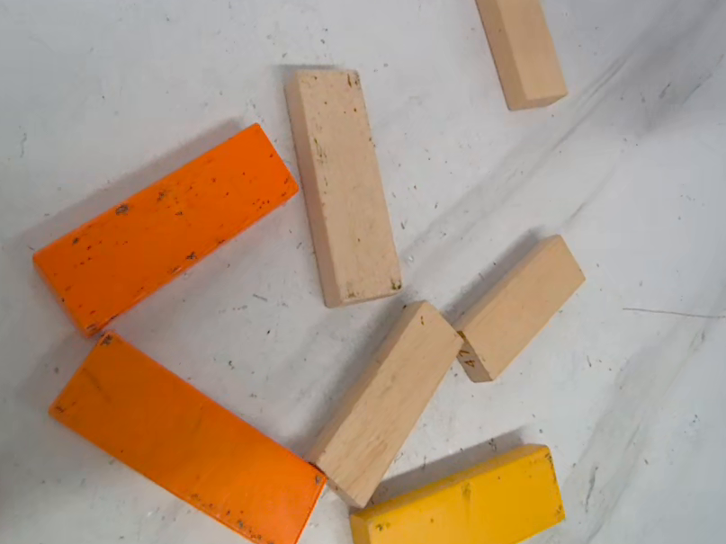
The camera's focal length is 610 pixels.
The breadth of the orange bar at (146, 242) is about 0.029 m.
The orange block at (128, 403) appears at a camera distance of 0.188 m.
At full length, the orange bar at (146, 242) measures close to 0.089 m.
